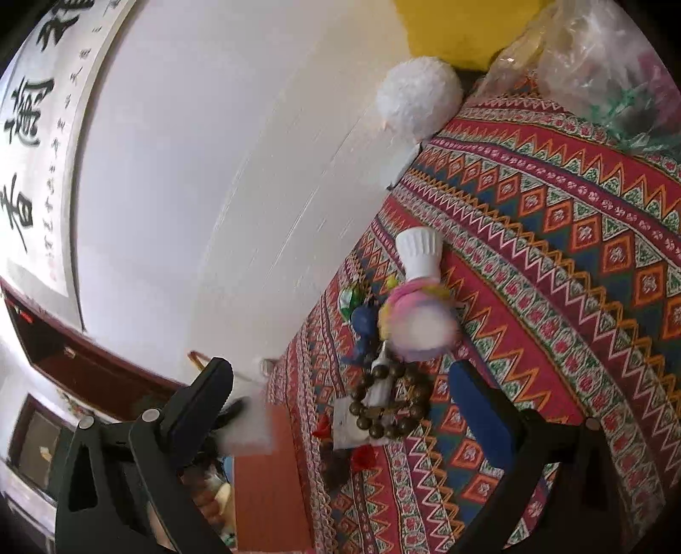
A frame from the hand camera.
Prompt: Distance of the surface at (276, 271) relative to the surface at (346, 134)?
1) 39.3 centimeters 2) 56.3 centimeters 3) 27.4 centimeters
Response: 1) 39.3 centimeters

Prompt: From the camera's point of view, is the surface at (304, 258) or the surface at (346, 134) farther away?
1) the surface at (304, 258) 2) the surface at (346, 134)
Response: 1) the surface at (304, 258)

Prompt: Which is nearer to the camera, would you say: the surface at (160, 159) or the surface at (459, 101)?
1) the surface at (459, 101) 2) the surface at (160, 159)
Response: 1) the surface at (459, 101)

Prompt: Judge whether the surface at (547, 192) lies more than 10 centimeters away from the camera.
1) Yes 2) No
Response: 1) Yes

Prompt: What distance is there between the surface at (547, 192) and the surface at (160, 159)?
1) 109.1 centimeters 2) 74.7 centimeters
Response: 2) 74.7 centimeters

Prompt: what depth is the surface at (276, 271) at
1) 69.7 centimeters 2) 98.2 centimeters 3) 49.5 centimeters
Response: 1) 69.7 centimeters

